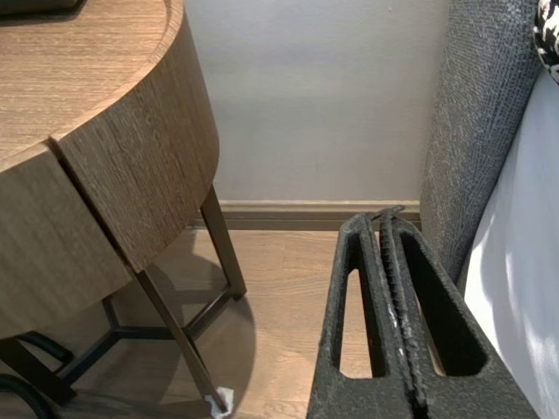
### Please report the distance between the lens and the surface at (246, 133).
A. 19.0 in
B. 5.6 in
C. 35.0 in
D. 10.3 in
C

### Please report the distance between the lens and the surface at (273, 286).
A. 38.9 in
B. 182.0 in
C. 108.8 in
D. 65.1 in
A

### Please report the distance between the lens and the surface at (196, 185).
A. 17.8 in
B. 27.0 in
A

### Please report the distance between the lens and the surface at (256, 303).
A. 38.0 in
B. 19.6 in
A

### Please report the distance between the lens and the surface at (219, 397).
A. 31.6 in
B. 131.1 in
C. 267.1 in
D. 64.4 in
A

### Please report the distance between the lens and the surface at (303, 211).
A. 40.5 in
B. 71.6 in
A

